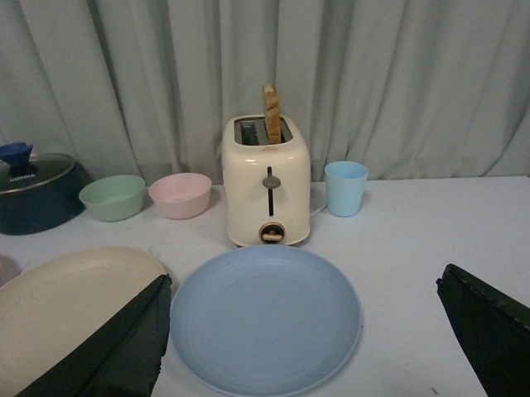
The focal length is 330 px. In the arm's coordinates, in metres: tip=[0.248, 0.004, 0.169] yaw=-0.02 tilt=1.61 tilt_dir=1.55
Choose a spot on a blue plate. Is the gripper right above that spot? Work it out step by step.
Blue plate: at (265, 318)
Spot straight below the gripper: below the picture
Gap right in the picture ≈ -0.016 m
Gap up in the picture ≈ 0.217 m
Picture right, in the arm's axes = (cos(yaw), sin(yaw)) = (cos(-0.02), sin(-0.02)) = (1.000, -0.020)
Picture up, in the arm's axes = (-sin(yaw), cos(yaw)) = (0.020, 1.000)
Move = gap right * picture right + gap up * picture up = -0.016 * (1.000, -0.020) + 0.217 * (0.020, 1.000) = (-0.012, 0.217) m
New position = tip + move = (0.248, 0.004) + (-0.012, 0.217) = (0.236, 0.221) m
Distance to move = sqrt((-0.012)^2 + 0.217^2) = 0.217 m
Lined up (within 0.02 m)? 0.217 >= 0.02, so no
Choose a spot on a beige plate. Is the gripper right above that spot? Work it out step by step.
Beige plate: at (67, 307)
Spot straight below the gripper: below the picture
Gap right in the picture ≈ -0.276 m
Gap up in the picture ≈ 0.238 m
Picture right, in the arm's axes = (cos(yaw), sin(yaw)) = (cos(-0.02), sin(-0.02)) = (1.000, -0.020)
Picture up, in the arm's axes = (-sin(yaw), cos(yaw)) = (0.020, 1.000)
Move = gap right * picture right + gap up * picture up = -0.276 * (1.000, -0.020) + 0.238 * (0.020, 1.000) = (-0.271, 0.244) m
New position = tip + move = (0.248, 0.004) + (-0.271, 0.244) = (-0.023, 0.248) m
Distance to move = sqrt((-0.271)^2 + 0.244^2) = 0.365 m
Lined up (within 0.02 m)? 0.365 >= 0.02, so no
